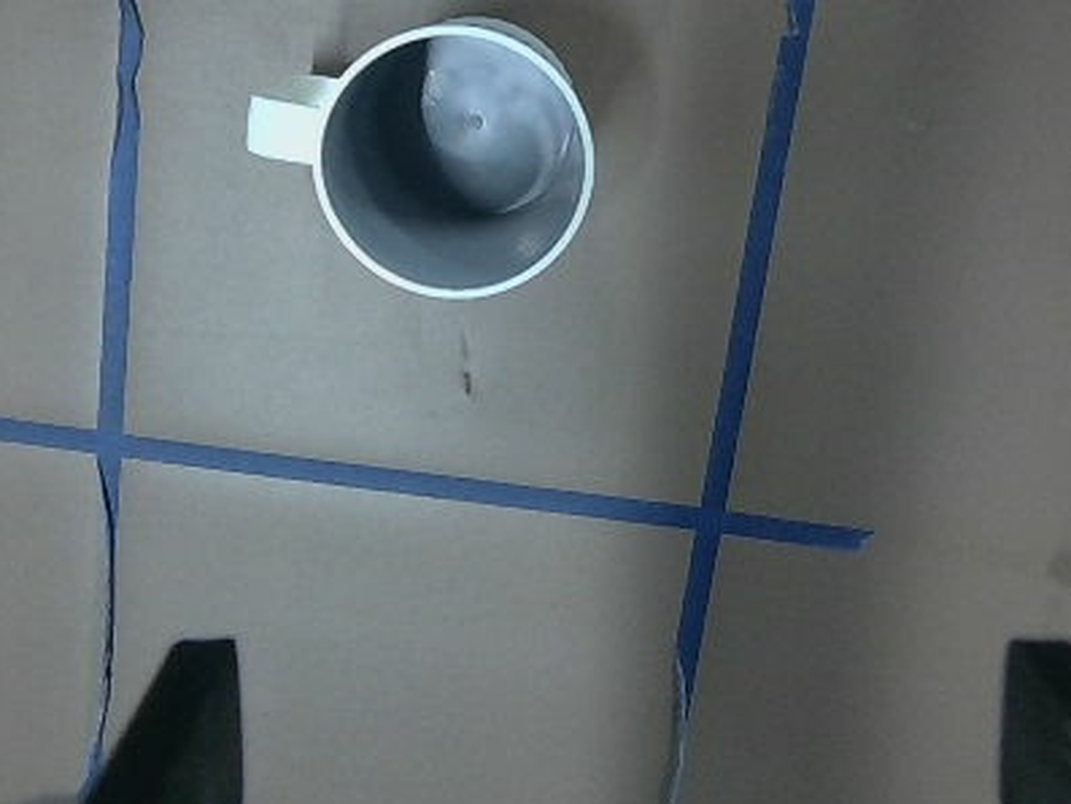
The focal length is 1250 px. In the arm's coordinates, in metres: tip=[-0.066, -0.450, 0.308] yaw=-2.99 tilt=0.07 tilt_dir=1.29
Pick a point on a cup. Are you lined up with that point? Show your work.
Cup: at (449, 160)
Where the gripper would land: (576, 227)
Gap right in the picture ≈ -0.047 m
Gap up in the picture ≈ 0.026 m
Picture right, in the arm's axes = (cos(yaw), sin(yaw)) = (cos(-2.99), sin(-2.99)) = (-0.989, -0.151)
Picture up, in the arm's axes = (-sin(yaw), cos(yaw)) = (0.151, -0.989)
Move = gap right * picture right + gap up * picture up = -0.047 * (-0.989, -0.151) + 0.026 * (0.151, -0.989) = (0.050, -0.019) m
Goal = tip + move = (-0.066, -0.450) + (0.050, -0.019) = (-0.016, -0.469) m
Length of the move = sqrt(0.050^2 + (-0.019)^2) = 0.053 m
Lined up (within 0.02 m)? 0.053 >= 0.02, so no
